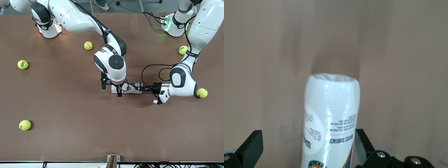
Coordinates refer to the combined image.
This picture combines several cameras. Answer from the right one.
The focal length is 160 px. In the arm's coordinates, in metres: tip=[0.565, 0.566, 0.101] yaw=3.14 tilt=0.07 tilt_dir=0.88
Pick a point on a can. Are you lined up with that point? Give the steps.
Can: pixel (332, 111)
Spot straight below the gripper: (311, 116)
Gap right in the picture ~ 0.027 m
Gap up in the picture ~ 0.009 m
Picture right, in the arm's axes = (cos(yaw), sin(yaw)) = (cos(3.14), sin(3.14)) = (-1.000, 0.002)
Picture up, in the arm's axes = (-sin(yaw), cos(yaw)) = (-0.002, -1.000)
Move = gap right * picture right + gap up * picture up = 0.027 * (-1.000, 0.002) + 0.009 * (-0.002, -1.000) = (-0.027, -0.009) m
New position = tip + move = (0.565, 0.566) + (-0.027, -0.009) = (0.538, 0.557) m
Length of the move = sqrt((-0.027)**2 + (-0.009)**2) = 0.028 m
Lined up (within 0.02 m)? 0.028 >= 0.02, so no
